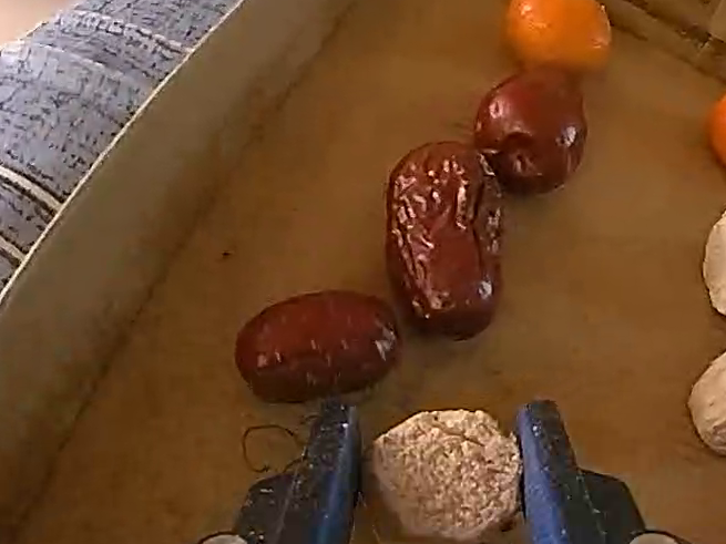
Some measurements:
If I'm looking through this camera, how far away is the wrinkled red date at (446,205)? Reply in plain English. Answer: The distance from the camera to the wrinkled red date at (446,205) is 142 millimeters.
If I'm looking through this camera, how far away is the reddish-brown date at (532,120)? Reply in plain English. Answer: The distance from the camera to the reddish-brown date at (532,120) is 165 millimeters.
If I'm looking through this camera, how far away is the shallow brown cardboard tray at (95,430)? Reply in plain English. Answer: The distance from the camera to the shallow brown cardboard tray at (95,430) is 117 millimeters.
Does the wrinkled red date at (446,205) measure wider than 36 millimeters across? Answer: No
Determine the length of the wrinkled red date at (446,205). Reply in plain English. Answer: At its longest, the wrinkled red date at (446,205) measures roughly 42 millimeters.
